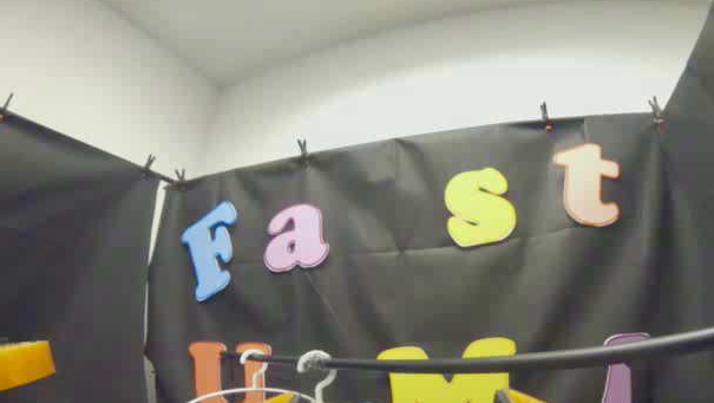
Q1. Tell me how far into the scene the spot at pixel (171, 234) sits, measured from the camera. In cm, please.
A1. roughly 136.9 centimetres

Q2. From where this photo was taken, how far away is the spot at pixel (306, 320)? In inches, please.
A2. roughly 40.9 inches

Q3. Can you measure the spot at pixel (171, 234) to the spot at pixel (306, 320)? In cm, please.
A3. roughly 71.9 centimetres

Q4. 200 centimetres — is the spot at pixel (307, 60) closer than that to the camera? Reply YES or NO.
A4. NO

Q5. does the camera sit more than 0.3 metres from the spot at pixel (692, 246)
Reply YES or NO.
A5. YES

